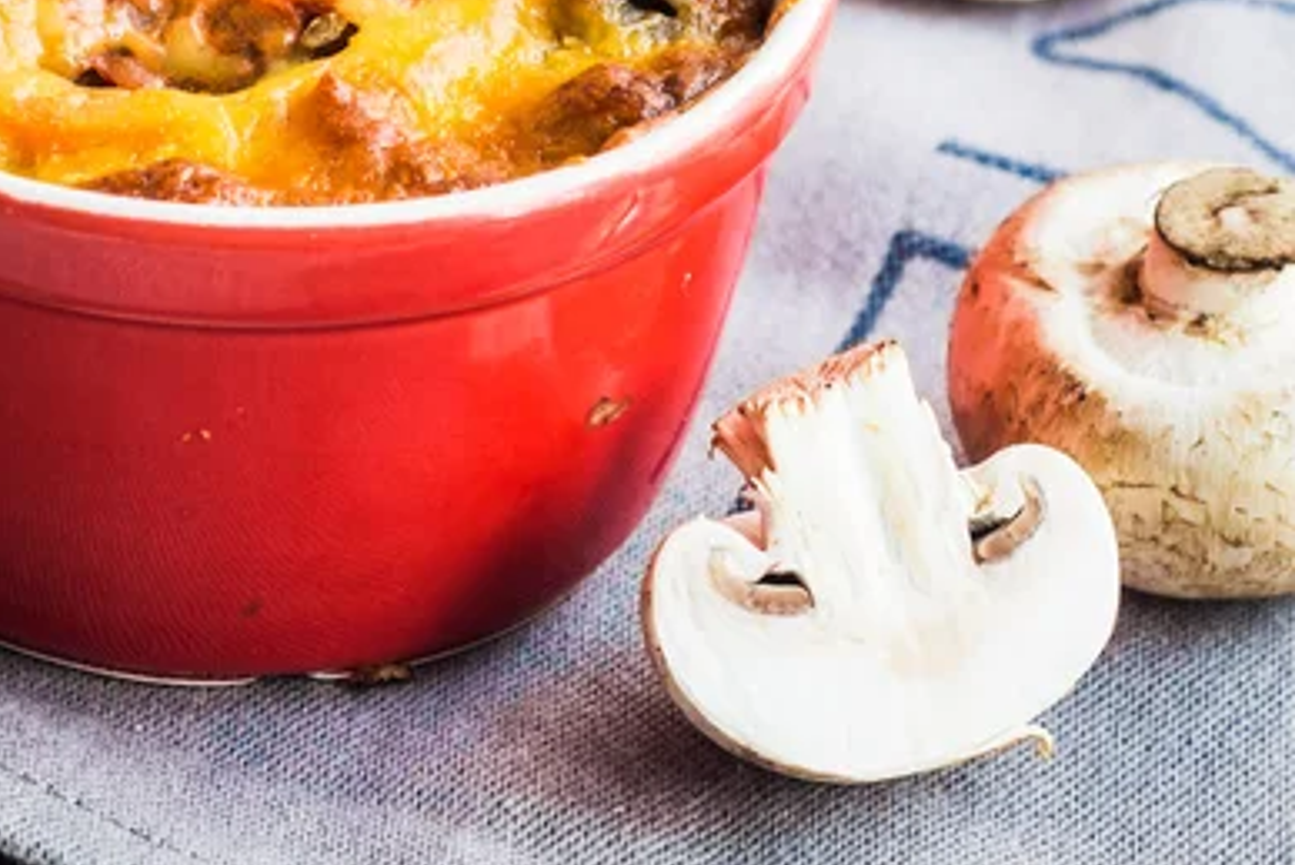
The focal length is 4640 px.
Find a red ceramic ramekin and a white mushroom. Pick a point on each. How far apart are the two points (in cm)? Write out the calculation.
Red ceramic ramekin: pixel (235, 325), depth: about 35.7 cm
White mushroom: pixel (879, 586), depth: about 37.0 cm
Gap in the image plane: about 5.5 cm
Depth gap = 37.0 - 35.7 = 1.3 cm
Total distance = sqrt(gap in the image plane^2 + depth gap^2) = sqrt(5.5^2 + 1.3^2) = 5.7 cm
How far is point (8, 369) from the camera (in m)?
0.364
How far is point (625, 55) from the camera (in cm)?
38.7
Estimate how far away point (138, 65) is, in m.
0.383
